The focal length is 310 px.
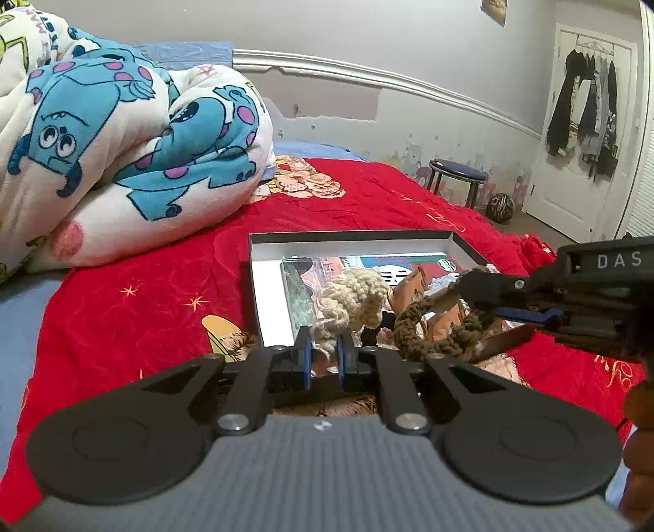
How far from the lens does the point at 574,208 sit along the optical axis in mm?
2088

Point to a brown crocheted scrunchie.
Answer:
(437, 332)

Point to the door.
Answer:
[585,107]

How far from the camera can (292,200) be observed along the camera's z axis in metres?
0.58

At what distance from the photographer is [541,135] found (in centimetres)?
221.2

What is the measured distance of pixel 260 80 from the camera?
1.06 metres

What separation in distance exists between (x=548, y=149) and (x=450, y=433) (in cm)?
321.9

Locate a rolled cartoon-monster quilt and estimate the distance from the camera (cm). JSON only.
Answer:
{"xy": [123, 135], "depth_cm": 31.6}

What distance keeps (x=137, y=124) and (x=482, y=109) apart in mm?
2097

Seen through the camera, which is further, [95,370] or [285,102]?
[285,102]

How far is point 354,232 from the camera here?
0.42 meters

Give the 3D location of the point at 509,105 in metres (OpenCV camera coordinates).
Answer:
(1.441, -1.195, 1.810)

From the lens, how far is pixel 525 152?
7.184 ft

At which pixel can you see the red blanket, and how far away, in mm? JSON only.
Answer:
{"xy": [123, 319], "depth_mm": 260}

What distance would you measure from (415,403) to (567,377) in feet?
1.12

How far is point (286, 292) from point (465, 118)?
1891 millimetres

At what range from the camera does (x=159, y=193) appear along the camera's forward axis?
0.36 meters

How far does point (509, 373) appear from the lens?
0.27 m

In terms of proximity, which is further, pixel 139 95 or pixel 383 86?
pixel 383 86

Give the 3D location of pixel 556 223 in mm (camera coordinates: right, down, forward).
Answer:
(2245, -358, 2292)

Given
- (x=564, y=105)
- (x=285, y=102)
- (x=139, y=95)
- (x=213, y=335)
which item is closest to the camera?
(x=213, y=335)

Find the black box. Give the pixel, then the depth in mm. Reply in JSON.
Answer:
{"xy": [352, 238], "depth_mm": 419}

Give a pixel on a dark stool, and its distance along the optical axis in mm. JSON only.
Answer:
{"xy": [459, 174], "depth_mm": 1284}
